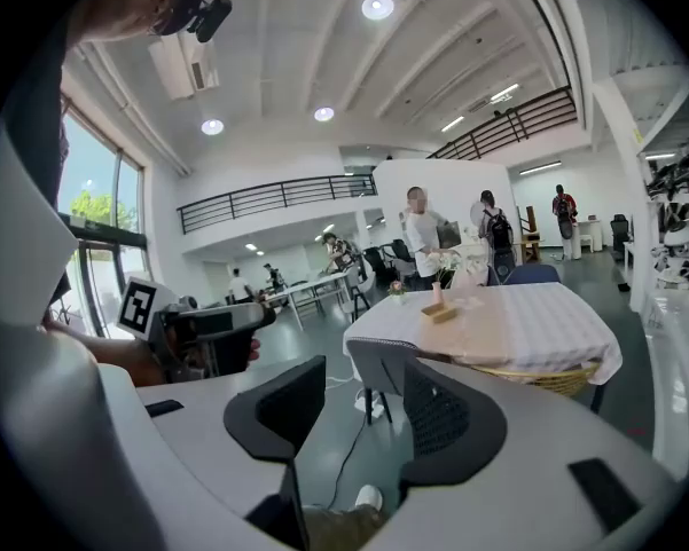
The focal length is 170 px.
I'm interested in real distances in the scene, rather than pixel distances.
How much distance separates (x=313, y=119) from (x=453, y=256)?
21.958 ft

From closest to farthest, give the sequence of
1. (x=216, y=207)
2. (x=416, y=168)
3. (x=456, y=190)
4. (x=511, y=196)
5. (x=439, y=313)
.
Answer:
1. (x=439, y=313)
2. (x=511, y=196)
3. (x=456, y=190)
4. (x=416, y=168)
5. (x=216, y=207)

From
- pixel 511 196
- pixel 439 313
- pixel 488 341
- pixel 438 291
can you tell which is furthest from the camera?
pixel 511 196

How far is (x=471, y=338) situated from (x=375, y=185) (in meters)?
6.165

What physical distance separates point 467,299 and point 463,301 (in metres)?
0.035

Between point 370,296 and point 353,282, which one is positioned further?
point 353,282

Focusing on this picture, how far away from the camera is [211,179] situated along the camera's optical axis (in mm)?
4099

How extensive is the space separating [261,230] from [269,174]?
1.746 m

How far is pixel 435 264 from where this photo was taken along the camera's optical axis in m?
0.845

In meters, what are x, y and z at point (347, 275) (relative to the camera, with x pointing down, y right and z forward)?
(0.000, 0.064, 3.266)

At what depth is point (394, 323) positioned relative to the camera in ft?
2.698

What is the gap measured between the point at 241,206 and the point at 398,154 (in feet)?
20.386

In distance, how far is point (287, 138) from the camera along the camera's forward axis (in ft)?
15.118

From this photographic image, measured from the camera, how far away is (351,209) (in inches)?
211.07

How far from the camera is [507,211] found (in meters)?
2.131

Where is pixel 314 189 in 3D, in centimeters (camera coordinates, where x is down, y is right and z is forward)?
(-264.4, -94.3, 501.1)

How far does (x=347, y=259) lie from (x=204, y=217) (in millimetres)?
4346

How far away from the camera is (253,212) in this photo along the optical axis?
4.513 meters

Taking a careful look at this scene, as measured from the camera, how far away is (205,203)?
13.428 ft

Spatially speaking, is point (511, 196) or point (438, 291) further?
point (511, 196)

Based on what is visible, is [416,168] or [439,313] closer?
[439,313]

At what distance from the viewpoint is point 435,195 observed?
339.9cm

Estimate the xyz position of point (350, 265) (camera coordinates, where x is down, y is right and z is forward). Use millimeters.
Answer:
(-200, 110, 3349)
